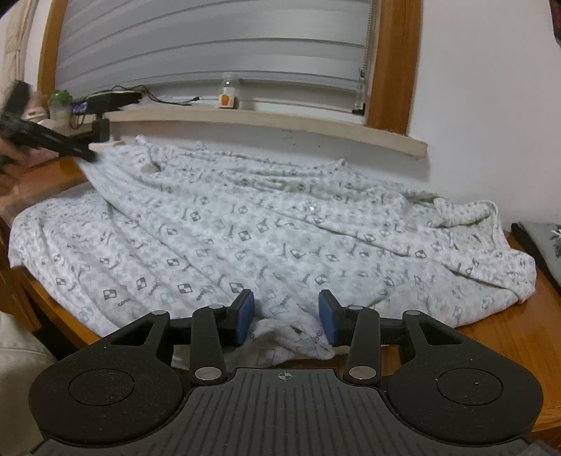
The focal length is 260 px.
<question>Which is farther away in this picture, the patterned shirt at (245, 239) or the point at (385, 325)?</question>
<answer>The patterned shirt at (245, 239) is the farther one.</answer>
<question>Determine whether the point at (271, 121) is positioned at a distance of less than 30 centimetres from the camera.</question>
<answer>No</answer>
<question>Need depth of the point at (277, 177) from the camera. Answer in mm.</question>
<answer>I'd say 389 millimetres.</answer>
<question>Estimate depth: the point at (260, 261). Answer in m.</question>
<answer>The depth is 0.186 metres.</answer>
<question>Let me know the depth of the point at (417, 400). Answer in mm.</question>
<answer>Approximately 45 millimetres.</answer>
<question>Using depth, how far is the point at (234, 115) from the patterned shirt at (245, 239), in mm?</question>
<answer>I'd say 345 millimetres.</answer>
